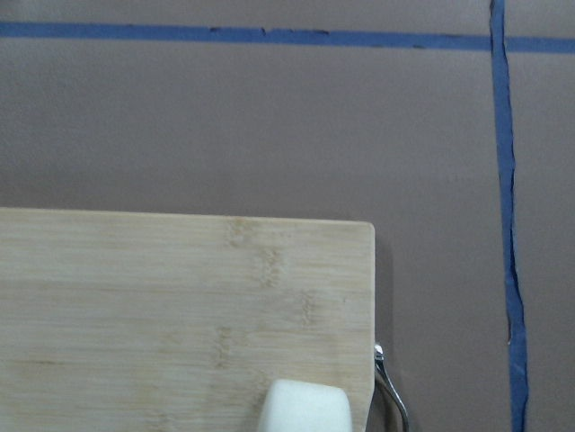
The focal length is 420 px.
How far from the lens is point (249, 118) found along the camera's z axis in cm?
23.4

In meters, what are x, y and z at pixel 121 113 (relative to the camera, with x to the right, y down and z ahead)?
(-0.093, -0.058, 0.233)

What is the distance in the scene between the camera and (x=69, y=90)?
234 mm

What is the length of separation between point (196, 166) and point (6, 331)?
121mm

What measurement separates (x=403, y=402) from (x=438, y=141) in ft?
0.458

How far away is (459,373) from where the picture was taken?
8.38 inches

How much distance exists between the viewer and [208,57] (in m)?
0.239

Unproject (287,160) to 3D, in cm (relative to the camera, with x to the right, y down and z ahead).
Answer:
(0.0, -3.2, 23.0)

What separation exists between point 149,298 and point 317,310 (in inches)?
3.18

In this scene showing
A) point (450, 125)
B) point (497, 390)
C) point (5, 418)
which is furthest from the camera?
point (450, 125)

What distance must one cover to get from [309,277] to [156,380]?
0.086 metres

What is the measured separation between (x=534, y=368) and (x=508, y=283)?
0.145 ft

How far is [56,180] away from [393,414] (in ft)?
0.701

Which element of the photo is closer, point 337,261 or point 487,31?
point 337,261

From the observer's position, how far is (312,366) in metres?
0.196

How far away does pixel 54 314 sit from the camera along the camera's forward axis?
199mm

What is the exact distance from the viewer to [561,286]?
0.725 feet

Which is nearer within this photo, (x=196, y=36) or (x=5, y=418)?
(x=5, y=418)

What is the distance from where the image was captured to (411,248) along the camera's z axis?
0.223m

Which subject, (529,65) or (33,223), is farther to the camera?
(529,65)

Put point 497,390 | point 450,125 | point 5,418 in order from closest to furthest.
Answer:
point 5,418 < point 497,390 < point 450,125

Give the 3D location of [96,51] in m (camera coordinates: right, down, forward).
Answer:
(-0.109, -0.095, 0.238)

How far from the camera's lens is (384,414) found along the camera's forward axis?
0.207 metres
